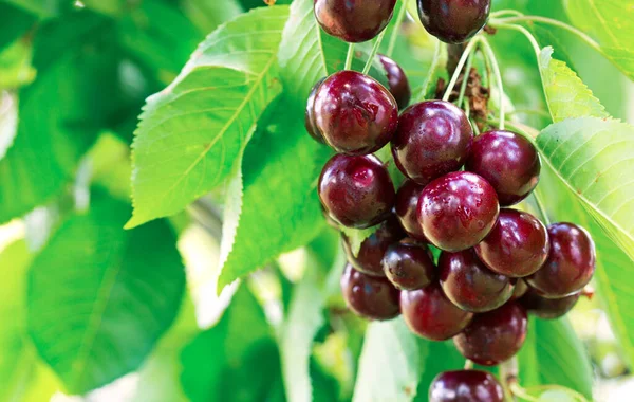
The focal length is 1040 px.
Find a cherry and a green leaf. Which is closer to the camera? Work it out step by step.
Cherry: pixel (458, 211), depth ≈ 29.0 cm
Green leaf: pixel (205, 114), depth ≈ 35.6 cm
Compare the depths: 29.0 < 35.6
Closer to the camera: cherry
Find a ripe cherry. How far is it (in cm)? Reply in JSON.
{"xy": [431, 140], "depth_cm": 29.9}
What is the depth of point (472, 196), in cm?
29.3
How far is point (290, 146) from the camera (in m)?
0.369
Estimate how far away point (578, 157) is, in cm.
30.8
